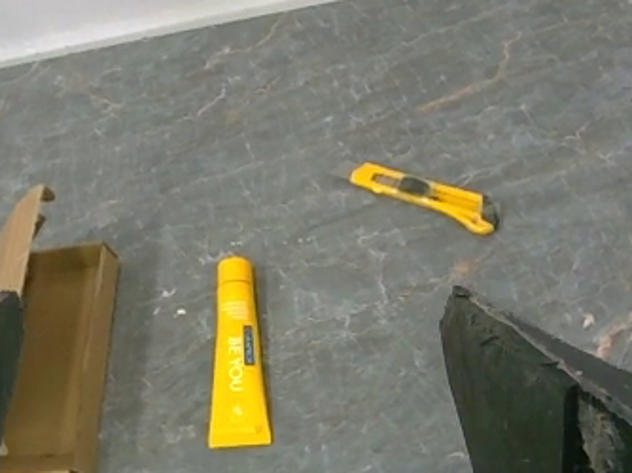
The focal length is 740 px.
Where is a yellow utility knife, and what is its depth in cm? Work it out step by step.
Pixel: (474, 209)
Edges: (356, 165), (499, 221)
Apparent size = √((499 - 356)² + (221 - 165)²) = 154 px
Actual size ≈ 13.0 cm
Depth = focal length · actual size / apparent size = 740 · 13.0 / 154 = 62.5 cm
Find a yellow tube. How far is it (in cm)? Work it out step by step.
Pixel: (237, 392)
Edges: (240, 258), (240, 445)
Apparent size = 445 - 258 = 187 px
Actual size ≈ 14.8 cm
Depth = focal length · actual size / apparent size = 740 · 14.8 / 187 = 58.6 cm
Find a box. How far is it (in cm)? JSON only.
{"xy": [65, 284], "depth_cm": 67.0}
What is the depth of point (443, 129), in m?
0.64
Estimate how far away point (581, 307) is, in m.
0.52
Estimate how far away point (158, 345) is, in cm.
61.7
